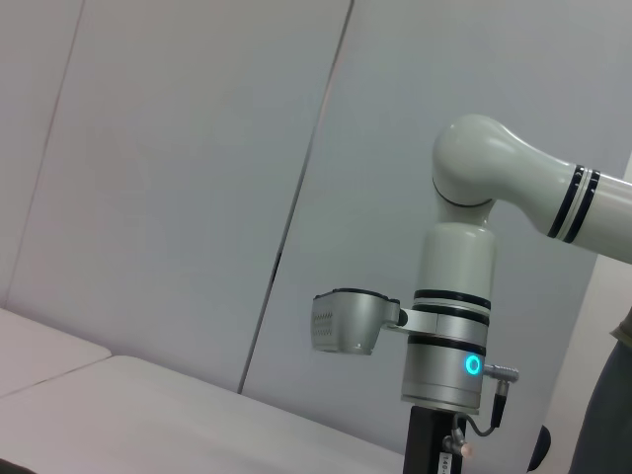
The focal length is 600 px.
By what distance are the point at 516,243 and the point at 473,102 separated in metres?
0.188

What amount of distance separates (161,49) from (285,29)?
0.183 meters

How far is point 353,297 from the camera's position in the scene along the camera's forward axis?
474 mm

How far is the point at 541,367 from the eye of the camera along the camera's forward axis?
76.9cm

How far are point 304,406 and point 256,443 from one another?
147 mm

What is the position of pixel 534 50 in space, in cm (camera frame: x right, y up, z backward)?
(28.0, 23.6, -75.3)

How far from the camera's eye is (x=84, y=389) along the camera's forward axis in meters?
0.708

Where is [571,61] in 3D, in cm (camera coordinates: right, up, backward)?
(32.1, 22.0, -74.4)

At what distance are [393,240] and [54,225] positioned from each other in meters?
0.500

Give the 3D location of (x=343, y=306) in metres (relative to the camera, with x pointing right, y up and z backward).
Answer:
(0.027, -0.052, -0.475)

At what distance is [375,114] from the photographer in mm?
798

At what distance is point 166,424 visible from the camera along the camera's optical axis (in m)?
0.676

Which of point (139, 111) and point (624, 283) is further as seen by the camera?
point (624, 283)

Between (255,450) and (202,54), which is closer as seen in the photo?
(255,450)

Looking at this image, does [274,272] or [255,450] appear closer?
[255,450]

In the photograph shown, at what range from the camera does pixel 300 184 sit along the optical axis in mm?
823

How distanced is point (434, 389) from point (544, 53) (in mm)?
486

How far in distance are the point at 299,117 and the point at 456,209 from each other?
0.364 meters

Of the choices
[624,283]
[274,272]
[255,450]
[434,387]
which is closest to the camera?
[434,387]

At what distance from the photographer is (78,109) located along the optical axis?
88.9 cm

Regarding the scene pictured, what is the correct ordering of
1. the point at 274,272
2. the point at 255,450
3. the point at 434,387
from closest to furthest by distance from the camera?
1. the point at 434,387
2. the point at 255,450
3. the point at 274,272

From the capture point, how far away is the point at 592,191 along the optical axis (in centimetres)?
47.0

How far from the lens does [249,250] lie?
0.840m
